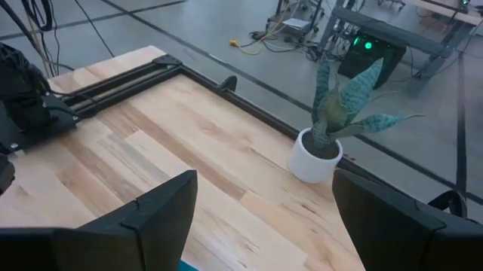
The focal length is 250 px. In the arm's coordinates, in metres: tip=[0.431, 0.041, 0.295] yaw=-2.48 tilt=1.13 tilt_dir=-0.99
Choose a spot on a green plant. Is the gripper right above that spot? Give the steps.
Green plant: pixel (326, 143)
Spot straight below the gripper: below the image
Gap right in the image ≈ 0.194 m
Gap up in the image ≈ 0.252 m
Image right, in the arm's axes = (cos(yaw), sin(yaw)) = (cos(-2.48), sin(-2.48)) = (-0.789, -0.614)
Image up, in the arm's axes = (-sin(yaw), cos(yaw)) = (0.614, -0.789)
Move = gap right · image right + gap up · image up = 0.194 · (-0.789, -0.614) + 0.252 · (0.614, -0.789) = (0.002, -0.318) m
Target = tip + move = (0.431, 0.041) + (0.002, -0.318) = (0.433, -0.277) m
Distance to move = √(0.002² + (-0.318)²) = 0.318 m
Lined up (within 0.02 m)? 0.318 ≥ 0.02, so no
